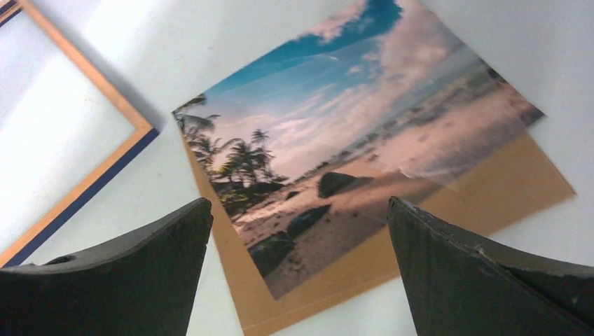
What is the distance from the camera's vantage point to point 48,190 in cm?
42.9

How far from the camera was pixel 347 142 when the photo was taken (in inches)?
15.38

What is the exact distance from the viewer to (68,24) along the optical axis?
531mm

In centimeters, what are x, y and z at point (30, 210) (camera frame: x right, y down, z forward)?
(-38.1, 5.8, 42.2)

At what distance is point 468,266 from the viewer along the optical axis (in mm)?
78

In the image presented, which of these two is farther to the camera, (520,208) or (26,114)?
(26,114)

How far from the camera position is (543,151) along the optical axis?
0.356 m

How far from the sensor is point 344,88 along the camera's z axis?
41.6cm

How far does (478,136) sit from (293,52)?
277mm

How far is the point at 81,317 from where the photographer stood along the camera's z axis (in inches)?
2.47

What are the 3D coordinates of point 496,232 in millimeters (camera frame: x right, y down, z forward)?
(221, 70, 335)

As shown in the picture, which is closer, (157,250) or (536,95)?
(157,250)

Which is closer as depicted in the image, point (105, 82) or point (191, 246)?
point (191, 246)

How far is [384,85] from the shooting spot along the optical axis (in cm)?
41.0

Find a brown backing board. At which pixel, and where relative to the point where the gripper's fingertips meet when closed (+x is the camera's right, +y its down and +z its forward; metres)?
[504,189], offset (0.240, 0.006, 0.199)

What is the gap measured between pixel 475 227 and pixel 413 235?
0.276 metres

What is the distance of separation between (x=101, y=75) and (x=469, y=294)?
54.5 centimetres

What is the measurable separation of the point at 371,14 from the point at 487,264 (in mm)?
461
